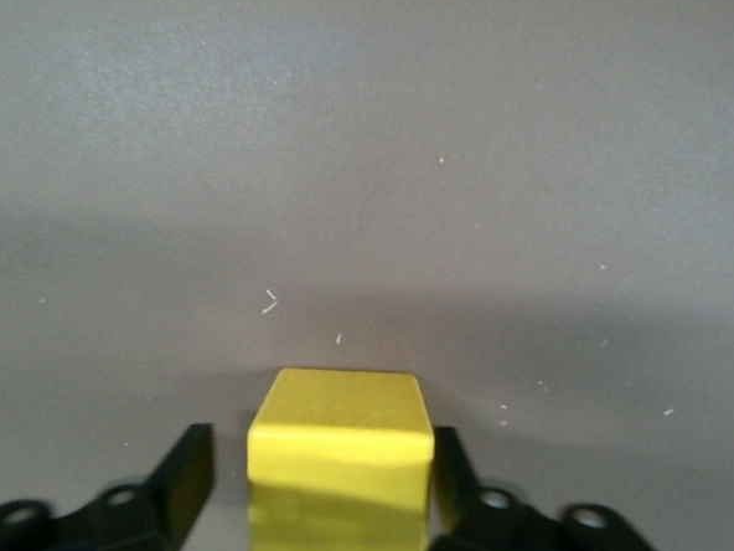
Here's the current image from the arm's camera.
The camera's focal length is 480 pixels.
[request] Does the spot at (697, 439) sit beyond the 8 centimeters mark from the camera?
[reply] Yes
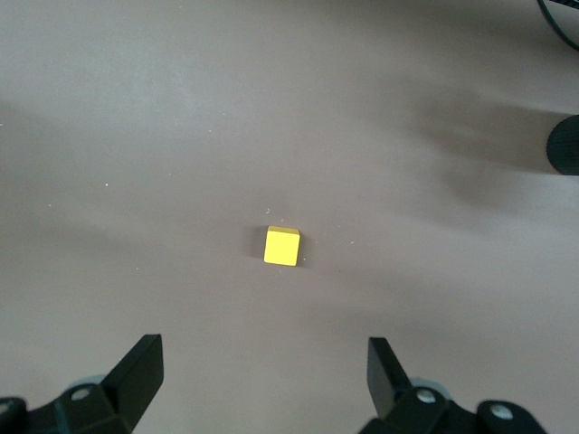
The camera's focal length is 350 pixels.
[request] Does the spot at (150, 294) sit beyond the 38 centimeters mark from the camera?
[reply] Yes
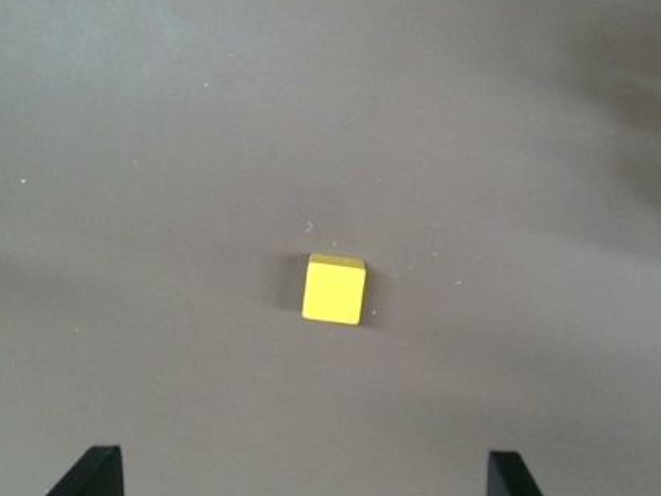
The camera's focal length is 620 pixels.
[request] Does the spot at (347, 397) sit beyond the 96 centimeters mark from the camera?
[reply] No
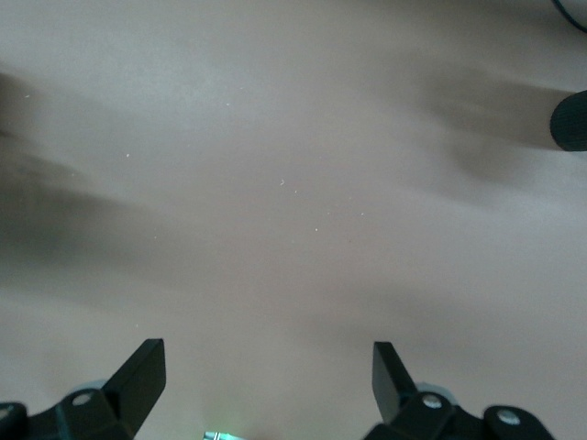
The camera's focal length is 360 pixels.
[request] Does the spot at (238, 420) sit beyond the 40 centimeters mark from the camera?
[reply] Yes
